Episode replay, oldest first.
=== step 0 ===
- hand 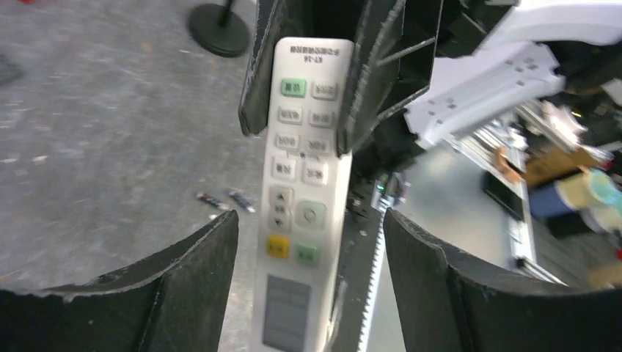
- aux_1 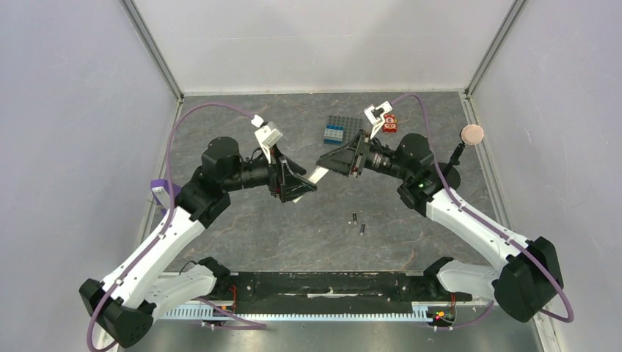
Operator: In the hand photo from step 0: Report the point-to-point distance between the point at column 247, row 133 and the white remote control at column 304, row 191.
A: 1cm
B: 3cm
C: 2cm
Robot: B: 3cm
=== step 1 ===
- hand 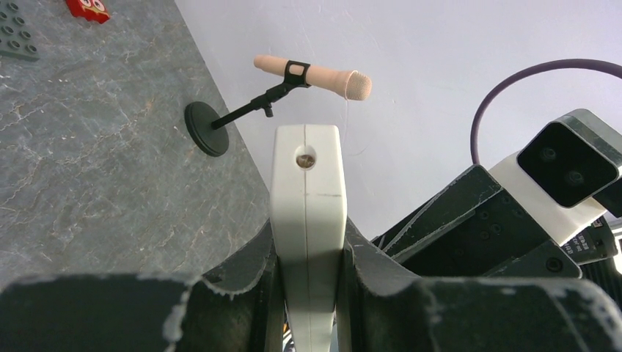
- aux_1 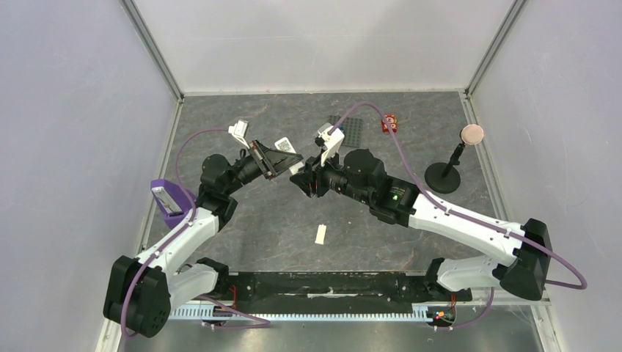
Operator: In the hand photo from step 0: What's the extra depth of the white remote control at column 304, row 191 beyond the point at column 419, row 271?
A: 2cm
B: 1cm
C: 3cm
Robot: C: 3cm
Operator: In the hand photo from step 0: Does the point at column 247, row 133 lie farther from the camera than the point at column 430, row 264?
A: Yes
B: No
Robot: A: Yes
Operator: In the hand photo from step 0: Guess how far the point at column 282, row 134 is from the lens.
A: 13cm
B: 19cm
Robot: A: 13cm
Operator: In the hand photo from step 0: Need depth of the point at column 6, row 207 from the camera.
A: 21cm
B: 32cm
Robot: B: 32cm
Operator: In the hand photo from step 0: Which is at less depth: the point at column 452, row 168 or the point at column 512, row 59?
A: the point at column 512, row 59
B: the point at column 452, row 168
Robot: A: the point at column 512, row 59
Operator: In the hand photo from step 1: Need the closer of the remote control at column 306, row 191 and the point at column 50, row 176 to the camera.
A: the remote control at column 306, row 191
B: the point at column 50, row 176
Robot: A: the remote control at column 306, row 191
